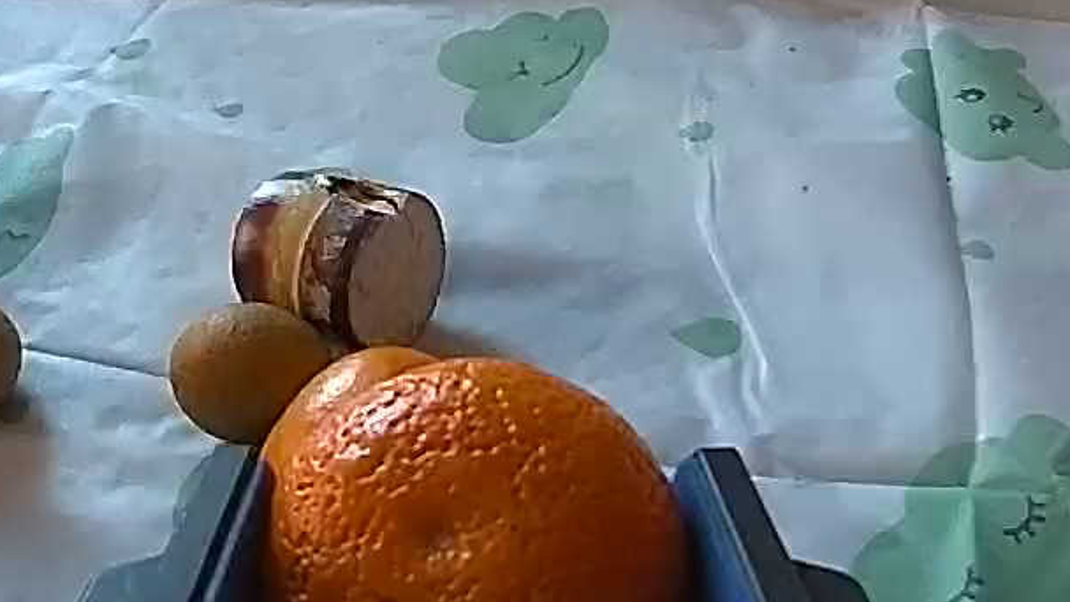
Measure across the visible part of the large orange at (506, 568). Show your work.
True size ≈ 4.1 cm
Endpoints: (264, 568), (685, 568)
Apparent size = 685 - 264 = 421 px
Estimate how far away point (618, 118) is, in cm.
26.7
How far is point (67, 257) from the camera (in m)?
0.241
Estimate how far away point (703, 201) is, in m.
0.238
